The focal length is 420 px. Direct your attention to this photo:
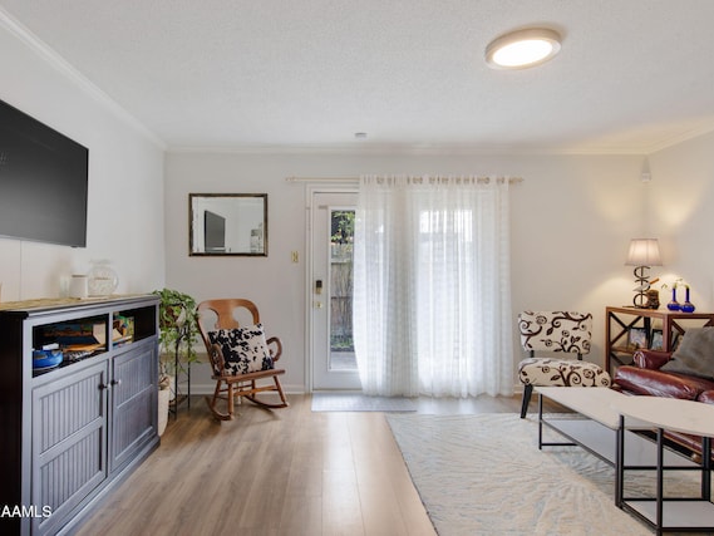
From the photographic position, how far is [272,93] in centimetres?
284

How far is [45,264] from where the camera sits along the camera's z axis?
90.4 inches

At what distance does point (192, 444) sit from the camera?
287 cm

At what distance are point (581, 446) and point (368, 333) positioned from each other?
6.46 ft

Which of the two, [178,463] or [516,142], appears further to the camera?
[516,142]

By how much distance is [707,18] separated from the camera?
6.79ft

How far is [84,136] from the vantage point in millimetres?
2675

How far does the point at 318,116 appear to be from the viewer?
3.26 meters

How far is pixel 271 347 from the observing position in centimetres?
413

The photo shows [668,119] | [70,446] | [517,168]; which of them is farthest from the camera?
[517,168]

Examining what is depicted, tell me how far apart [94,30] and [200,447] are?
256 centimetres

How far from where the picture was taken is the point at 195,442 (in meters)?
2.92

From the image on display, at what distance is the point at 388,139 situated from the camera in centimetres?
388

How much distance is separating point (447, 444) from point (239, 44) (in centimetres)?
281

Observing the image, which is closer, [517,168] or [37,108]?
[37,108]

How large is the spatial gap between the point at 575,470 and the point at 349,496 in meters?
1.37

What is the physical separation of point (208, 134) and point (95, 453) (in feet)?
8.72

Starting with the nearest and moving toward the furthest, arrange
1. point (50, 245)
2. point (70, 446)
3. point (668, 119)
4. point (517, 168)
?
point (70, 446) → point (50, 245) → point (668, 119) → point (517, 168)

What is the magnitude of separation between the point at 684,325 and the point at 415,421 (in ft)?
8.14

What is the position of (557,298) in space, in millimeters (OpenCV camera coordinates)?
(1980, 297, 4239)

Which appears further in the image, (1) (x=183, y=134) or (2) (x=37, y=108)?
(1) (x=183, y=134)

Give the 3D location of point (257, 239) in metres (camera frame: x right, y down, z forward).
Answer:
(-0.96, -0.28, 4.05)

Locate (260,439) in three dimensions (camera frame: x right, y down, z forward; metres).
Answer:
(-0.69, 1.22, 2.96)
